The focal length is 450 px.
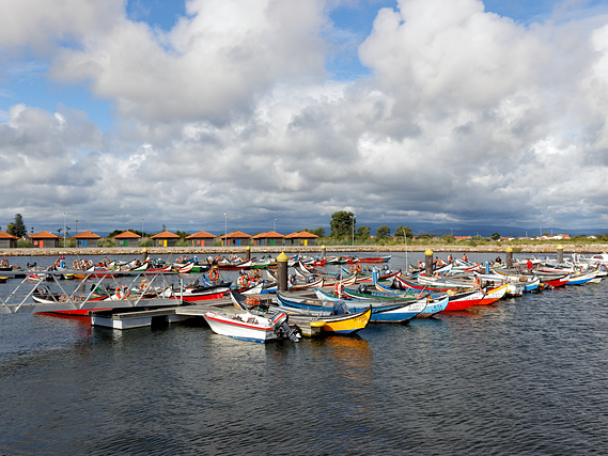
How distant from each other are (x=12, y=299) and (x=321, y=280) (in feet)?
91.7

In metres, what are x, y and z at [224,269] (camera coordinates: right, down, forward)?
(-13.15, 7.01, 75.47)

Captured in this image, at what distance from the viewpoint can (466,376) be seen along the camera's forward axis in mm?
19506

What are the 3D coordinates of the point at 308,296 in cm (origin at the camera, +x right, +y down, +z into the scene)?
(37, 555, 3628)

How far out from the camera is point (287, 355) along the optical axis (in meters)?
22.9

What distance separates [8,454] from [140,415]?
12.5 feet

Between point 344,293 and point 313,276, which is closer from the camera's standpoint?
point 344,293

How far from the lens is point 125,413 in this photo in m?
15.9

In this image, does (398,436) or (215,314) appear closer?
(398,436)

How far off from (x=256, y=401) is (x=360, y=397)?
12.9 feet

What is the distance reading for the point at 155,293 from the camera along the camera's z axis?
34193 mm

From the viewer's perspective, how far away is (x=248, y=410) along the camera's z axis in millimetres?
16022

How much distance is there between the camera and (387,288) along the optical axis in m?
39.4

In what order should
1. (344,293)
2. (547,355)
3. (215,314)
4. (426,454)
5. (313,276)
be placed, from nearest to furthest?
(426,454)
(547,355)
(215,314)
(344,293)
(313,276)

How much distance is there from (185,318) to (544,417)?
79.0ft

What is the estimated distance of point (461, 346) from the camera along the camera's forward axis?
24.7m

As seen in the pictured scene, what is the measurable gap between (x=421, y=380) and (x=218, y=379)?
341 inches

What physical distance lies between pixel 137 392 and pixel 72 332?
13993 mm

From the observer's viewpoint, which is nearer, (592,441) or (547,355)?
(592,441)

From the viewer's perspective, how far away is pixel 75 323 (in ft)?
107

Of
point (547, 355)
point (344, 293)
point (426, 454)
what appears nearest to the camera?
point (426, 454)

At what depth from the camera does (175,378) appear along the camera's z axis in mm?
19657

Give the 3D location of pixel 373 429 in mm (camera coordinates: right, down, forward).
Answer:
(2247, 6518, 14398)
